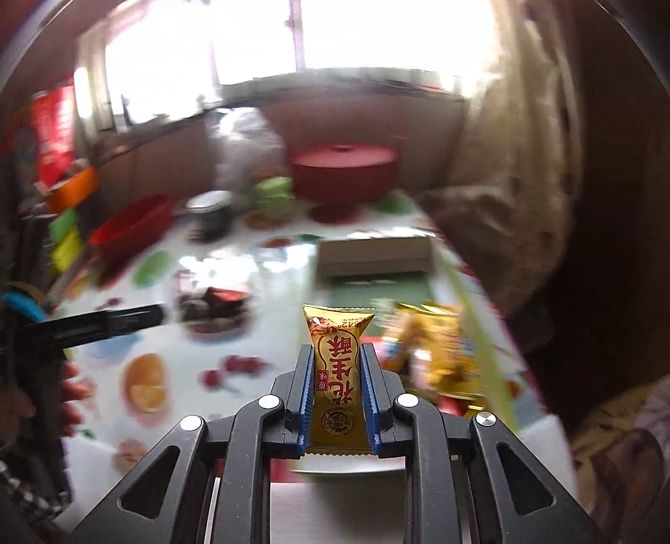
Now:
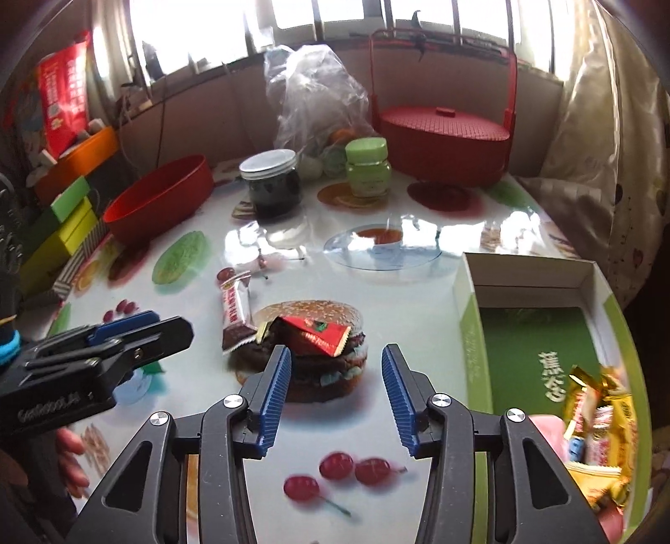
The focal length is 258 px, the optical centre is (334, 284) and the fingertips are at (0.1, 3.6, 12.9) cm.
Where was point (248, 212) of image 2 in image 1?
[196, 236]
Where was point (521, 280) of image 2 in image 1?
[369, 256]
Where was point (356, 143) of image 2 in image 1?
[268, 182]
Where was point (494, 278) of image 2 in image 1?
[344, 257]
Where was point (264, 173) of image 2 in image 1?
[206, 208]
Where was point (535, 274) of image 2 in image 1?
[380, 251]
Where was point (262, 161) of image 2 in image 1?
[205, 200]
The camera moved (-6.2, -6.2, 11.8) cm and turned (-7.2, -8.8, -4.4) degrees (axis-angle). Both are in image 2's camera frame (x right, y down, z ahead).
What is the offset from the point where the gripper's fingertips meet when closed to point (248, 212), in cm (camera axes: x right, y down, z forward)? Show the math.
Same point in image 1: (196, 236)
Lens distortion: too large to triangulate
Depth ≈ 31.1 cm
Right of the camera ≈ -11.0 cm
Down from the camera ≈ -9.4 cm
From the fingertips = (right, down, depth) − fingertips = (-11.0, -9.4, 31.1) − (0.1, 3.6, 12.9) = (-11.1, -13.0, 18.2) cm
Between the fingers? no
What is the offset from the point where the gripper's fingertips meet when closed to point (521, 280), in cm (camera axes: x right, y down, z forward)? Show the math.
Same point in image 1: (369, 256)
Lens distortion: too large to triangulate
Depth ≈ 17.2 cm
Right of the camera ≈ 15.5 cm
Down from the camera ≈ -0.4 cm
From the fingertips = (right, down, depth) − fingertips = (15.5, -0.4, 17.2) − (0.1, 3.6, 12.9) = (15.4, -4.0, 4.3) cm
Between the fingers? no
